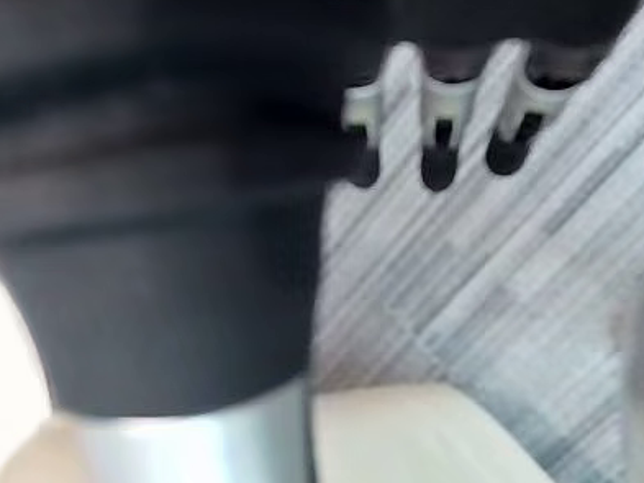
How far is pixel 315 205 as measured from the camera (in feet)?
0.18

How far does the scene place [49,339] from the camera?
5.4cm

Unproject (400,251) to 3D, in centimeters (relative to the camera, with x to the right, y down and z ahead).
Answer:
(9.8, 1.3, 61.6)

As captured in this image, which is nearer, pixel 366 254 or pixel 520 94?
pixel 520 94

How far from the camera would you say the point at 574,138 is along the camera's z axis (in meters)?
0.53

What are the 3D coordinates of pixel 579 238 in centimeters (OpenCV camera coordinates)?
(27.1, -0.4, 50.5)

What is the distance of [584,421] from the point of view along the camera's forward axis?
474mm

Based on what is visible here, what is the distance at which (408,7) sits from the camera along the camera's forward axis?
7.1 cm

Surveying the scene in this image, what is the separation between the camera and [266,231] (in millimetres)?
51

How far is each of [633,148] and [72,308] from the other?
1.872ft

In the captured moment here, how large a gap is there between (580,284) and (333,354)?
0.31 metres

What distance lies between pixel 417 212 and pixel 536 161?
149 mm

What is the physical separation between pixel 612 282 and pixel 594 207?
0.08 metres

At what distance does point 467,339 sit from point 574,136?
250 mm

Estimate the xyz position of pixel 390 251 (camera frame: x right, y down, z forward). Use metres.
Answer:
(0.087, 0.013, 0.623)

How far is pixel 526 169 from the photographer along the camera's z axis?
0.55m

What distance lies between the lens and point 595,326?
48.2 cm

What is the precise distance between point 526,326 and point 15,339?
1.824 feet

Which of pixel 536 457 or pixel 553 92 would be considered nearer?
pixel 553 92

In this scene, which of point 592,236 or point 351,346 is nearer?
point 592,236

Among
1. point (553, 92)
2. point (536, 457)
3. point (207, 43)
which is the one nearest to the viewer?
point (207, 43)

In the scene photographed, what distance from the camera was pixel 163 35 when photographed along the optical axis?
4.4 centimetres

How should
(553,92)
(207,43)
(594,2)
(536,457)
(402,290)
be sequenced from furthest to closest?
1. (402,290)
2. (536,457)
3. (553,92)
4. (594,2)
5. (207,43)
